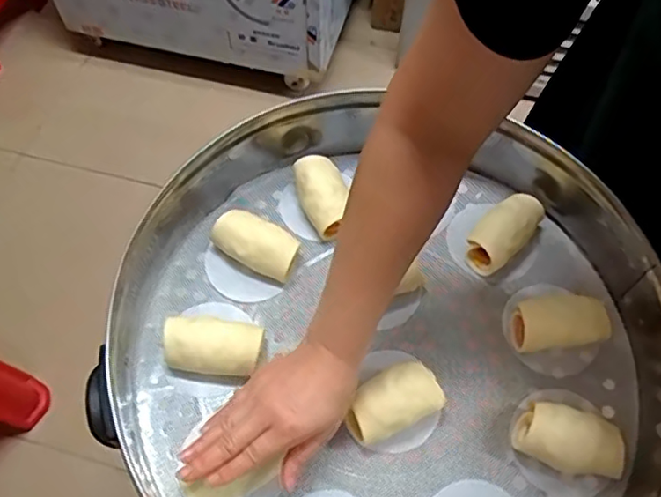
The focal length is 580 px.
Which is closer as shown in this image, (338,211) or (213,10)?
(338,211)

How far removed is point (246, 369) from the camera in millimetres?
559

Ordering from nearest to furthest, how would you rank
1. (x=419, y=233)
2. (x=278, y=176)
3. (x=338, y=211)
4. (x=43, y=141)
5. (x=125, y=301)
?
1. (x=419, y=233)
2. (x=125, y=301)
3. (x=338, y=211)
4. (x=278, y=176)
5. (x=43, y=141)

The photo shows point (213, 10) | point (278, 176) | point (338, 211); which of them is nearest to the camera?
point (338, 211)

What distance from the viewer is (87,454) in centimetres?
120.3

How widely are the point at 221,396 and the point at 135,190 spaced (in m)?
0.970

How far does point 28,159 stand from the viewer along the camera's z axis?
1421 millimetres

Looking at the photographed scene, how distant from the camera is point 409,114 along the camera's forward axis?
0.398m

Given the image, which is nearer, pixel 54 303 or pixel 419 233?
pixel 419 233

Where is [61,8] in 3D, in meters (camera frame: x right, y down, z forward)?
(-0.683, -0.608, 1.482)

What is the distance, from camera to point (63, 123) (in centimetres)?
148.5

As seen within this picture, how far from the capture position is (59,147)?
1452mm

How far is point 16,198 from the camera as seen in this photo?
1.357 m

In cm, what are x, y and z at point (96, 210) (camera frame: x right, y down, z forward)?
(-56.5, -9.2, 141.2)

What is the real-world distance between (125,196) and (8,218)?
10.24 inches

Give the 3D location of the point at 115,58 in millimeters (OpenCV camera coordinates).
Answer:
(-576, -509, 1568)

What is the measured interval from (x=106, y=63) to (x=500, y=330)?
1.369m

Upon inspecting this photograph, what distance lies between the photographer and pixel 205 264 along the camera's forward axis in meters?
0.643

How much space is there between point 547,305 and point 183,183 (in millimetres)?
387

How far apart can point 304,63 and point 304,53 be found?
0.117 ft

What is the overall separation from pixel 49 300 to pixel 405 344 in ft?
3.429

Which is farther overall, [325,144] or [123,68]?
[123,68]

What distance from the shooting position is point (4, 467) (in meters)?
1.110
